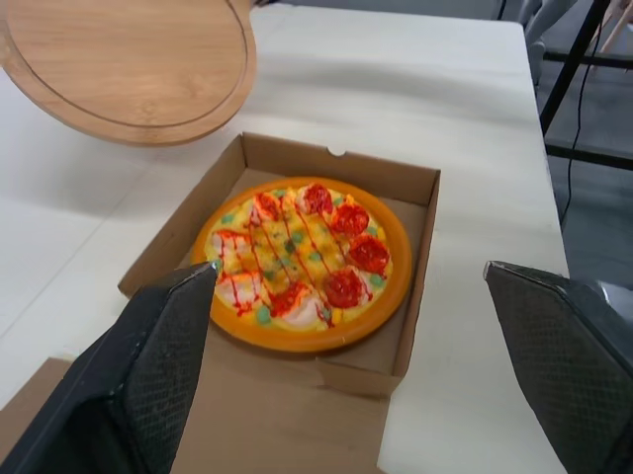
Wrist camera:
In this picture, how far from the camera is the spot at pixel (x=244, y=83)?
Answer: 355 millimeters
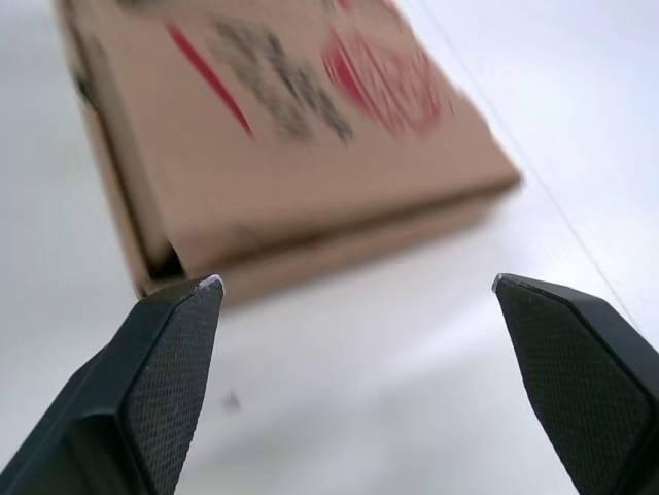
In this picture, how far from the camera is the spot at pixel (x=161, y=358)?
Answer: 65 millimeters
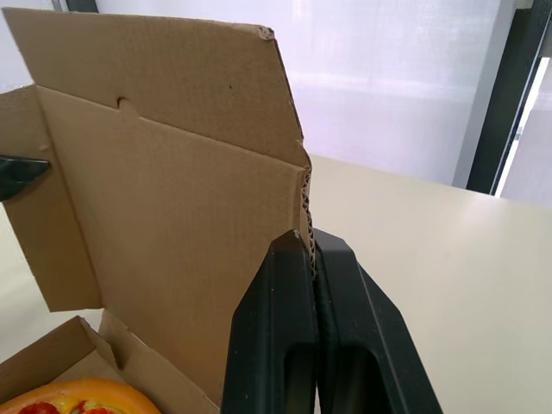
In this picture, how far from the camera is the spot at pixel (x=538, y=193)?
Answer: 623 millimeters
